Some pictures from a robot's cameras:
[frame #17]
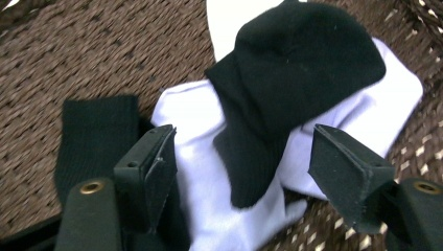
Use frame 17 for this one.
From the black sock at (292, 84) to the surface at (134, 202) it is 102 mm.
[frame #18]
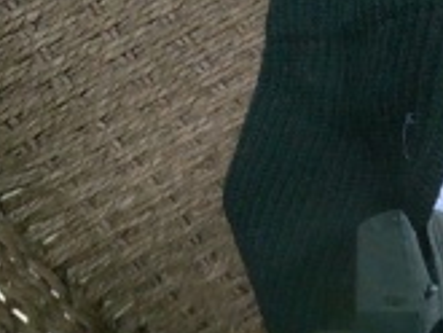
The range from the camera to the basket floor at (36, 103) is 285 mm.
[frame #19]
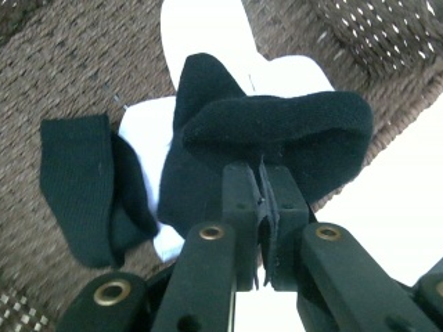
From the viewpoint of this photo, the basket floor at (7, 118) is 255 mm away.
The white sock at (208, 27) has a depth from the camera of 261 mm.
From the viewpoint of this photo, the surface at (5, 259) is 267 mm away.
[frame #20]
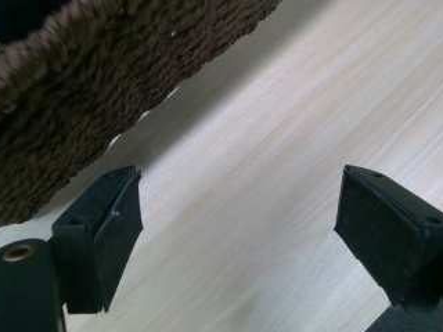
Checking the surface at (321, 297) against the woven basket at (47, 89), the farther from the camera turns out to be the surface at (321, 297).
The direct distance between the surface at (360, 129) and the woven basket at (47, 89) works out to 193 mm.
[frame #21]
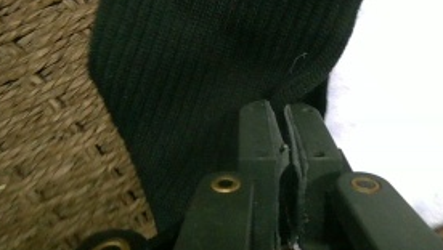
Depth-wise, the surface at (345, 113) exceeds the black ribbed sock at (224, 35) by 25 mm.
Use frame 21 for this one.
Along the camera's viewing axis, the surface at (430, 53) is 128 mm out.
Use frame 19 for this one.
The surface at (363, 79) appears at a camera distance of 288 mm.
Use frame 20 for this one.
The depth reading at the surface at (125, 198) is 84 mm.
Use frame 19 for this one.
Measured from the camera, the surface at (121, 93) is 266 mm away.
